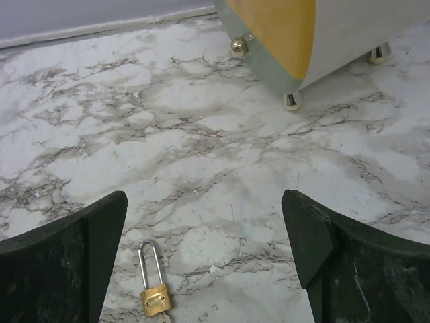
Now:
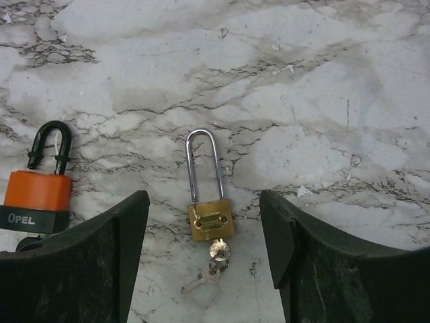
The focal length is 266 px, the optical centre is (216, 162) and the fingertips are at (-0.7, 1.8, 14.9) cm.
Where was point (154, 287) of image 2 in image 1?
out of view
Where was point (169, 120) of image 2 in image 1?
[128, 238]
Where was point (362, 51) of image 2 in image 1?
[234, 174]
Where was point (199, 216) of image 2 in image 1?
[147, 298]
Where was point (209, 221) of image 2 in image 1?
[153, 301]
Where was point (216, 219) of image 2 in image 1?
[157, 299]
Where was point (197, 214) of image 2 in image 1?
[145, 298]
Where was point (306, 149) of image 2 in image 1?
[211, 240]
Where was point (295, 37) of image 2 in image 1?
[196, 173]
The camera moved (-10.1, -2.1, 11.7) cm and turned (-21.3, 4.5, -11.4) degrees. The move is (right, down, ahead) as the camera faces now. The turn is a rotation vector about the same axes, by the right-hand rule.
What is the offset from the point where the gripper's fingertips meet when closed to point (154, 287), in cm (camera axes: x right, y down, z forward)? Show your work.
In image 1: out of view, so can't triangulate
Depth ≈ 19.5 cm
Right of the camera = (x − centre x) × depth ÷ focal length = (154 − 216) × 19.5 ÷ 266 = -4.5 cm
Down from the camera = (y − centre y) × depth ÷ focal length = (287 − 162) × 19.5 ÷ 266 = 9.2 cm
From the fingertips = (right, down, depth) − fingertips = (-4.5, 9.2, 19.5) − (-0.7, 1.8, 14.9) = (-3.8, 7.4, 4.6) cm
Would closing now pinch that exact spot? no
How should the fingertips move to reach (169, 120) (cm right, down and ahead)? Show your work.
In image 1: (128, 238)
Lens distortion: small
Corrected for the turn = (128, 238) rotated by (21.3, -4.5, 11.4) degrees = (103, 117)
Shift in x = 103 − 169 = -66 px
Pixels from centre = 103 − 216 = -113 px
Depth = (focal length × move right − pixels from centre × move ahead) ÷ shift = (266 × (-10.1) − (-113) × 11.7) ÷ (-66) = (-2686.6 − (-1322.1)) ÷ (-66) = -1364.5 ÷ (-66) = 20.7 cm
Right of the camera = (x − centre x) × depth ÷ focal length = (169 − 216) × 20.7 ÷ 266 = -3.7 cm
Down from the camera = (y − centre y) × depth ÷ focal length = (120 − 162) × 20.7 ÷ 266 = -3.3 cm
From the fingertips = (right, down, depth) − fingertips = (-3.7, -3.3, 20.7) − (-0.7, 1.8, 14.9) = (-3.0, -5.1, 5.8) cm
Would closing now pinch that exact spot? no
